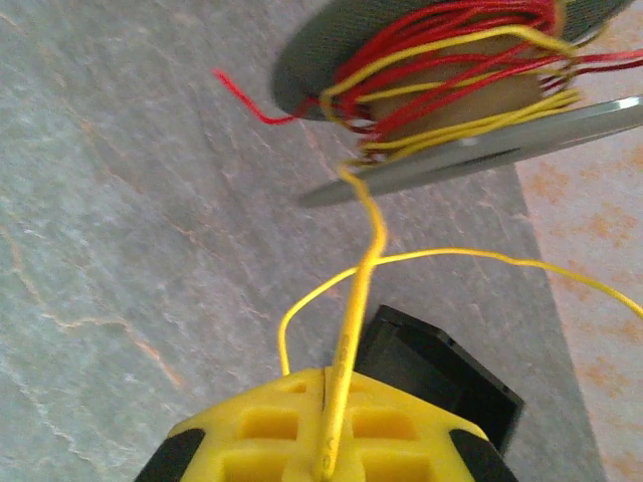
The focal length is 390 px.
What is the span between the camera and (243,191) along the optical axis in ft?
1.268

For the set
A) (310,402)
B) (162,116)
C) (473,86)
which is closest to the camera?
(310,402)

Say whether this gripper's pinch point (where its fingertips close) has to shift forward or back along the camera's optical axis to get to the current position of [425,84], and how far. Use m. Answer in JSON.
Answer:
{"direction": "forward", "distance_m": 0.081}

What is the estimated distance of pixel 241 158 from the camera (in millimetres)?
389

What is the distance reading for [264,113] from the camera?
0.405 metres

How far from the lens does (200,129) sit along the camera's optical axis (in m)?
0.374

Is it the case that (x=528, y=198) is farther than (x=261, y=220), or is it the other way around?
(x=528, y=198)

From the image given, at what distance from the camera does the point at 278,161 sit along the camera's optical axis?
40.6 cm

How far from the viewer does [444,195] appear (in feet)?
1.642

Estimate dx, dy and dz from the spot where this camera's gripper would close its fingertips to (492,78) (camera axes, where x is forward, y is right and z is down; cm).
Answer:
(7.3, 7.1, -10.3)

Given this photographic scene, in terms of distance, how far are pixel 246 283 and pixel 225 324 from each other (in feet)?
0.140

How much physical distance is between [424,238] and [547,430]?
32.9 centimetres

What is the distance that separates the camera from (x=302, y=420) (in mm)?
68

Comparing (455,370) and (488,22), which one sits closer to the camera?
(488,22)

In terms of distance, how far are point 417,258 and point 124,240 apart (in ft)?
1.032

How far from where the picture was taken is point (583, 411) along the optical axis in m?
0.575

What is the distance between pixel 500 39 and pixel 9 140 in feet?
1.164

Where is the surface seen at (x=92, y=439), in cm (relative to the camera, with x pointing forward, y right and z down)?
(31.1, -18.6, 16.1)

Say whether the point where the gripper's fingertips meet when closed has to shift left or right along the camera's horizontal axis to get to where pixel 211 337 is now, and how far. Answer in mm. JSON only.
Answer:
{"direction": "left", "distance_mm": 105}

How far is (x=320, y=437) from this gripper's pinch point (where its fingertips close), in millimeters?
33

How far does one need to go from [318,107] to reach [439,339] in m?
0.254

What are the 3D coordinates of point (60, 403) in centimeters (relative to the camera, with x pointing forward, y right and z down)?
(30.4, -20.7, 13.0)

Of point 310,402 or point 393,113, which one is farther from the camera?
point 393,113

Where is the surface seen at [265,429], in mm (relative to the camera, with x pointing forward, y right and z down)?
(73, -11, 36)

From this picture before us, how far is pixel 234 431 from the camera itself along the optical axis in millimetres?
65

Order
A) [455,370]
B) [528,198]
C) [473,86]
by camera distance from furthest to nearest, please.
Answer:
[528,198] > [455,370] > [473,86]

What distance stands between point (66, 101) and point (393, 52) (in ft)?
0.965
